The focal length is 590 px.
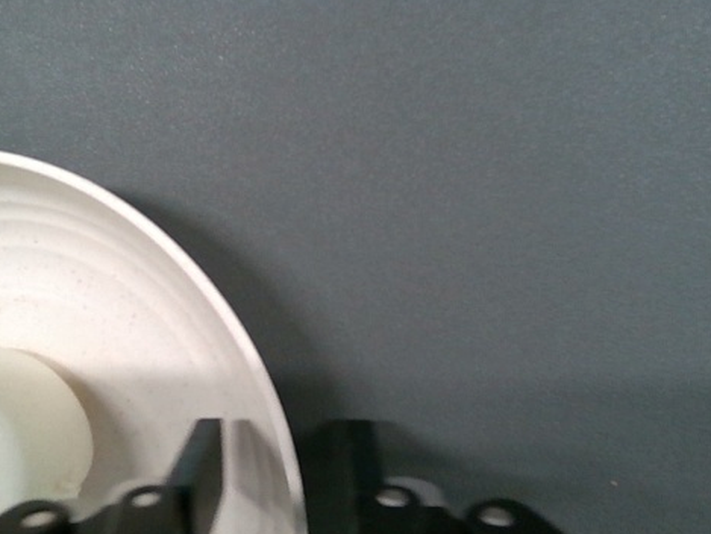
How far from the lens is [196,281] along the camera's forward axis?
147 millimetres

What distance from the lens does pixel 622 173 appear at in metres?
0.155

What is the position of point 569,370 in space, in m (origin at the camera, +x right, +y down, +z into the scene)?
(0.056, 0.027, 0.159)

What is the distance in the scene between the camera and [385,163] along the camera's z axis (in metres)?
0.161

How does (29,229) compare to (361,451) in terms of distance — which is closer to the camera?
(361,451)

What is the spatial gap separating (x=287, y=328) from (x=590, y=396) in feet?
0.271

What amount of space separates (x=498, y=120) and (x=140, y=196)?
10.3 cm

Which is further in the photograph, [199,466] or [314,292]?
[314,292]

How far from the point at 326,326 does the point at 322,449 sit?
0.035 m

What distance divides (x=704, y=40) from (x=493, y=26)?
5.1 cm

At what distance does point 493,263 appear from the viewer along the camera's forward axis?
0.522ft

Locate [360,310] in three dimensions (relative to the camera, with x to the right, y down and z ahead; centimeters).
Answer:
(0.1, 1.2, 16.3)

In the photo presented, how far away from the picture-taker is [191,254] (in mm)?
167

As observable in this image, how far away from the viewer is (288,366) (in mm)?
166

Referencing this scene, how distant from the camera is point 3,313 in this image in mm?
167

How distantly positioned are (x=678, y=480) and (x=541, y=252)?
2.66 inches

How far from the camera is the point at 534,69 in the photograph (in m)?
0.155

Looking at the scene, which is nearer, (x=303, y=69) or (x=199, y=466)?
(x=199, y=466)

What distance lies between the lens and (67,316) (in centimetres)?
16.5

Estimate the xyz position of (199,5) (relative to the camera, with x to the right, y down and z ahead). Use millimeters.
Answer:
(-45, -75, 163)

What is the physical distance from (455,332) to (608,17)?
0.090m
